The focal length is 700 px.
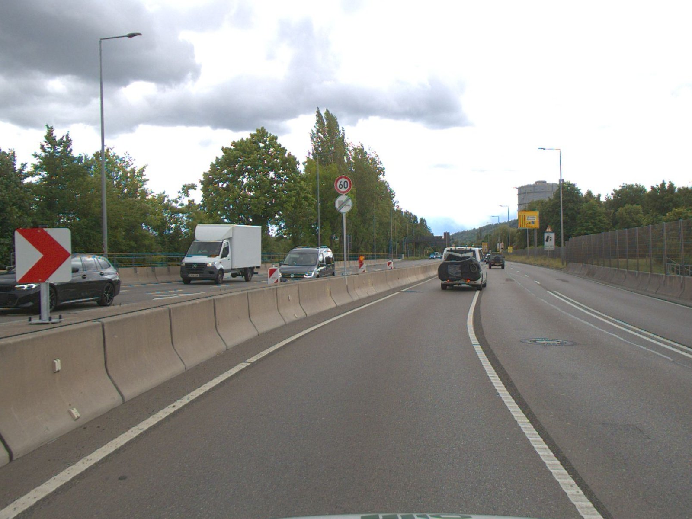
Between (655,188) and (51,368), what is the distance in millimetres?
62848

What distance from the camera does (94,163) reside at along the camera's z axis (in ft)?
132

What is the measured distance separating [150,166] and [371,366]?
127 feet

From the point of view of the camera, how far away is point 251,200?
61409 millimetres

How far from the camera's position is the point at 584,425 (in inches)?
255

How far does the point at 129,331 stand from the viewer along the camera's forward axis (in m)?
7.77

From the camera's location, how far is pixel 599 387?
8.50 meters

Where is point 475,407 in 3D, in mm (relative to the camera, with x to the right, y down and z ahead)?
(1335, 1458, 7163)

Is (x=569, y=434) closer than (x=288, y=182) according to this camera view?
Yes

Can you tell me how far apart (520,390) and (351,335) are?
5.67m

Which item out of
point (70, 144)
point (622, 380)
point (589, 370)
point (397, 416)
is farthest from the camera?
point (70, 144)

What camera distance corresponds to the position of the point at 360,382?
8.54 meters

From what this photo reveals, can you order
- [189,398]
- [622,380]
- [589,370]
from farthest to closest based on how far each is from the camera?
[589,370]
[622,380]
[189,398]

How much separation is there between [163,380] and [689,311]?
1730cm

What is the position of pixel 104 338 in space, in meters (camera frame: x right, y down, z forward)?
(-2.41, 0.75, 7.10)

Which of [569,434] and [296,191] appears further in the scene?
[296,191]

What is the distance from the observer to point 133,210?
1648 inches

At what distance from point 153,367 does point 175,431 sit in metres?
2.24

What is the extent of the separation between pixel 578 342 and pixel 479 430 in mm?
7287

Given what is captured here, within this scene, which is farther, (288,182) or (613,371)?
(288,182)

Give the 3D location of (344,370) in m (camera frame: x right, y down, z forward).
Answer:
(-0.02, 1.42, 9.47)

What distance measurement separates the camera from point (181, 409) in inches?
273

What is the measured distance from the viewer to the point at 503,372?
9399 mm
